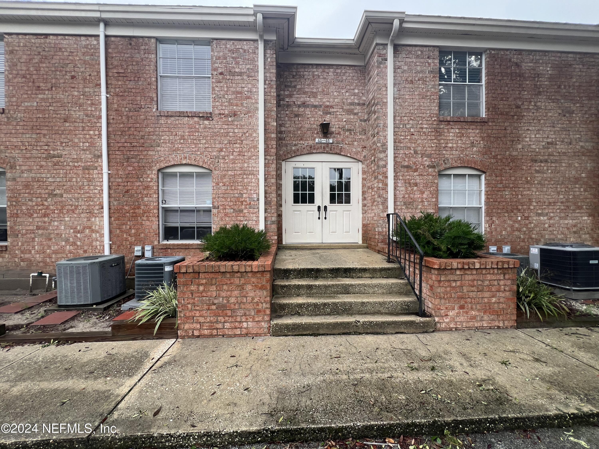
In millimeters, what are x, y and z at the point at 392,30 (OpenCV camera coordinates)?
(1934, -4027, 5270)

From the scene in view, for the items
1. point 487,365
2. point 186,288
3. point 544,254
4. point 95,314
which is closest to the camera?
point 487,365

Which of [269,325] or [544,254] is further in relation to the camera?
[544,254]

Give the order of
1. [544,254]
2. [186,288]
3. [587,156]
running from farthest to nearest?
[587,156] > [544,254] > [186,288]

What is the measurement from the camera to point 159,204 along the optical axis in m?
5.43

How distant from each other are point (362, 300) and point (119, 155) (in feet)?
18.2

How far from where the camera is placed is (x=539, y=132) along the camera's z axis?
5.85 meters

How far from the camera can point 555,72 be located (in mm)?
5871

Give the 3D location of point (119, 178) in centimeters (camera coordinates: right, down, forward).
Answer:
(-375, -96, 531)

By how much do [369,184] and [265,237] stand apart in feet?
9.39

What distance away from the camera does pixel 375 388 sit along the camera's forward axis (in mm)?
2221

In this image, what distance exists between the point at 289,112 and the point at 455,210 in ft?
14.8

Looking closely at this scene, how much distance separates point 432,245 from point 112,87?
684cm

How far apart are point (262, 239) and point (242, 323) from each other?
1379 mm

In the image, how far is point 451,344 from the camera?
298 cm

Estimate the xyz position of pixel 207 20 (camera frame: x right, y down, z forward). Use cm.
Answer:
(-187, -417, 519)

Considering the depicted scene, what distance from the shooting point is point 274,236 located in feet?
18.1

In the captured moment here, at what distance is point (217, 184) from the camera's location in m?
5.44

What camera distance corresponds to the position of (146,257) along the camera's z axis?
5.22m

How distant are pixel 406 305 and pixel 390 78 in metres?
4.76

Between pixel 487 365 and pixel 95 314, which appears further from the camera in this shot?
pixel 95 314

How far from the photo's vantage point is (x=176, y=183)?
551 cm

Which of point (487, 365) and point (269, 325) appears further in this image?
point (269, 325)
